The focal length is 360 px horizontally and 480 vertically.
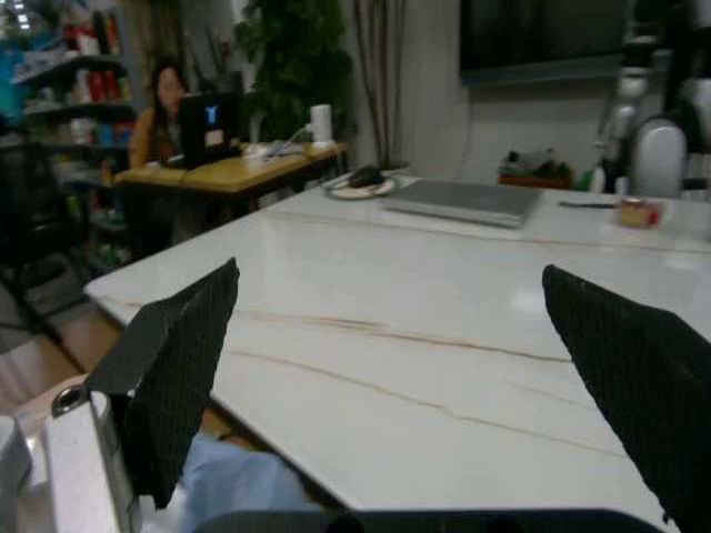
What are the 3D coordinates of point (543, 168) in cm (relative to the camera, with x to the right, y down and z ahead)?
(107.1, -42.7, 200.4)

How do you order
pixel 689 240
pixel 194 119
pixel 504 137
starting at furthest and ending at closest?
pixel 504 137, pixel 194 119, pixel 689 240

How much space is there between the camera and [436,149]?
2682 millimetres

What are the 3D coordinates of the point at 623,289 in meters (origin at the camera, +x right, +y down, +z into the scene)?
(0.337, 0.019, 0.442)

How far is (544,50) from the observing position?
6.435 feet

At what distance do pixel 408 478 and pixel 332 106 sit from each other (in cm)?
280.0

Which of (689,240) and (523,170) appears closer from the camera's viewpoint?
(689,240)

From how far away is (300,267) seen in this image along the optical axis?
598 millimetres

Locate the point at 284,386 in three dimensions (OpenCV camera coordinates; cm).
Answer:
(-7.0, 9.0, 36.3)

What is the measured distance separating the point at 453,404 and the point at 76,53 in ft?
10.13

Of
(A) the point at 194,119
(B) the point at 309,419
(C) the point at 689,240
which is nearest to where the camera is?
(B) the point at 309,419

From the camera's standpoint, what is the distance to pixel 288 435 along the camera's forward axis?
1.022 ft

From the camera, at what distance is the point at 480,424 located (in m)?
0.30

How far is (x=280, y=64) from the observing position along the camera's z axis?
8.257ft

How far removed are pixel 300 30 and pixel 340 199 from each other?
1981mm

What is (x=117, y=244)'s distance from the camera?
2.50 meters

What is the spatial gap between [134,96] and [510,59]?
2437mm

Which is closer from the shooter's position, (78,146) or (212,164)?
(212,164)

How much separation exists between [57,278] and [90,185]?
577mm

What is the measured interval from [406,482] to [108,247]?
2984 mm

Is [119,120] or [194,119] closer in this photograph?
[194,119]

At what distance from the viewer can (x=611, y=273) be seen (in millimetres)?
475

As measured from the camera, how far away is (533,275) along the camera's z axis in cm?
49.3
